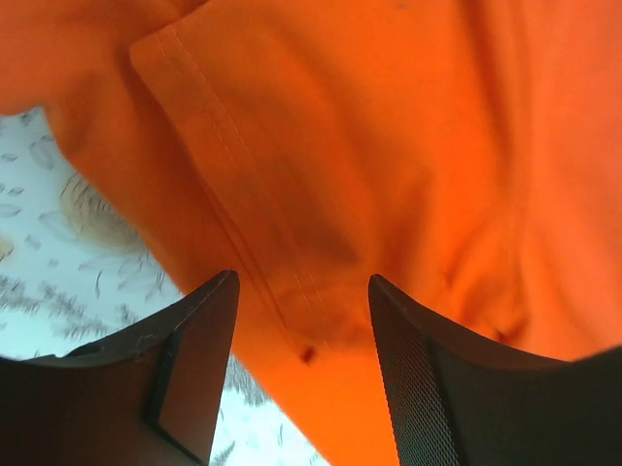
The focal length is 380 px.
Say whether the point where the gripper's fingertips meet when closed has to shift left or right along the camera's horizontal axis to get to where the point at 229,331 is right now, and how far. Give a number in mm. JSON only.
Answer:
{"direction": "left", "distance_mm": 25}

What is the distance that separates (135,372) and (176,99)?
9.8 cm

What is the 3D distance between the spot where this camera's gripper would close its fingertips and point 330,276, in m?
0.020

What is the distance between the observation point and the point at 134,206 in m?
0.141

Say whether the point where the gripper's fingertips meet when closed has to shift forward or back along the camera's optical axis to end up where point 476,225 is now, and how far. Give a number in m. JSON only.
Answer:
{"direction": "forward", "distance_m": 0.019}

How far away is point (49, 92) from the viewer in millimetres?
122

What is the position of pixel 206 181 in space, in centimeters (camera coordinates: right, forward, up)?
(-3.6, 14.3, 2.1)

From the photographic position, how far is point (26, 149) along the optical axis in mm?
134

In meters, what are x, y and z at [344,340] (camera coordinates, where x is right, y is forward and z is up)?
(0.019, 0.178, -0.048)

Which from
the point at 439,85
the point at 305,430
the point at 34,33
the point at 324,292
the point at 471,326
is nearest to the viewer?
the point at 34,33

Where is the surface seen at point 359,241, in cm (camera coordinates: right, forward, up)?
(2.3, 16.1, -0.2)

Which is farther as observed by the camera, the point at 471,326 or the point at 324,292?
the point at 471,326

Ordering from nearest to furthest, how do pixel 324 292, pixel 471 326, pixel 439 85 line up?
pixel 439 85 < pixel 324 292 < pixel 471 326

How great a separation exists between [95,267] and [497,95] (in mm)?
175

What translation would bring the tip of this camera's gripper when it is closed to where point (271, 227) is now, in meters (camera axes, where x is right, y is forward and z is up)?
(-0.011, 0.004, 0.022)

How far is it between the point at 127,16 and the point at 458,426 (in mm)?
141

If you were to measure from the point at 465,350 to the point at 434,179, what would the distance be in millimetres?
94

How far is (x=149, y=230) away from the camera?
14.6 cm

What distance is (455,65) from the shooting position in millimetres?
139

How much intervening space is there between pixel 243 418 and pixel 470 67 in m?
0.203

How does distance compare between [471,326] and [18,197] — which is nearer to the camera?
[18,197]

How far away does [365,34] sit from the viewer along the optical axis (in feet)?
0.419

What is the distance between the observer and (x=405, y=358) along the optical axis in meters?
0.093

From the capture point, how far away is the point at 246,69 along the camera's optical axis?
12.8 centimetres

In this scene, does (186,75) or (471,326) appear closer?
(186,75)

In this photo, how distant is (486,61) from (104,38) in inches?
5.19

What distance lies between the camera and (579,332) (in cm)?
20.1
